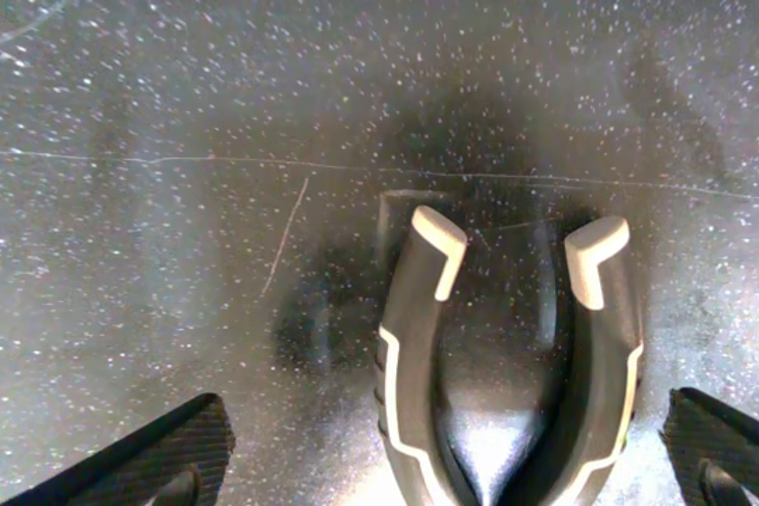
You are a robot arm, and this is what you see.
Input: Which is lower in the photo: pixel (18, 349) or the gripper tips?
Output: the gripper tips
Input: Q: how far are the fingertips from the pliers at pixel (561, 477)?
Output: 33 mm
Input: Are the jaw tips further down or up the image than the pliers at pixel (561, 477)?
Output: up
